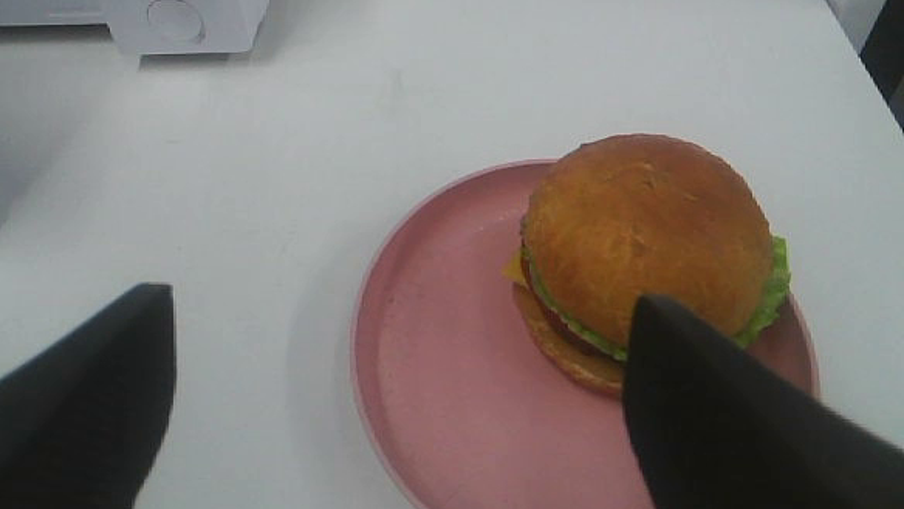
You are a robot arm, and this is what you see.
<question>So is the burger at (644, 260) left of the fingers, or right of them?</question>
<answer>Right</answer>
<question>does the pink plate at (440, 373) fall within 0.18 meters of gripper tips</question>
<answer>No</answer>
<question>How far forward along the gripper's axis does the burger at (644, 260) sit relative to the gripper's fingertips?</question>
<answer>0.156 meters</answer>
